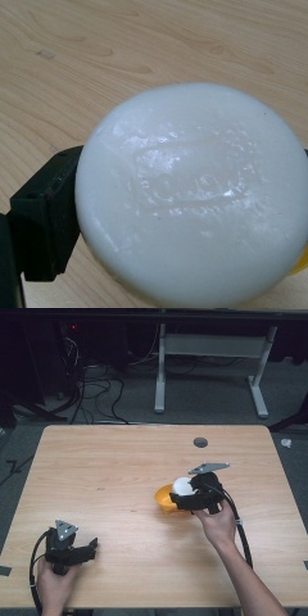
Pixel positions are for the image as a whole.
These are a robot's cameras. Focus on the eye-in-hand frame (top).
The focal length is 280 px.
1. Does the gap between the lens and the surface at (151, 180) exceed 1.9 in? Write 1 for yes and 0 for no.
1
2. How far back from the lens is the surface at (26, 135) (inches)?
~9.6 in
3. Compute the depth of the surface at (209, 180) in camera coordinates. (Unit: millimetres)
~70 mm
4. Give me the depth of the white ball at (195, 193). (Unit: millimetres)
~68 mm
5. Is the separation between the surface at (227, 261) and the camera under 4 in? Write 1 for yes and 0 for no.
1
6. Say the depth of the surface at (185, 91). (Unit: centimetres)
~8.4 cm
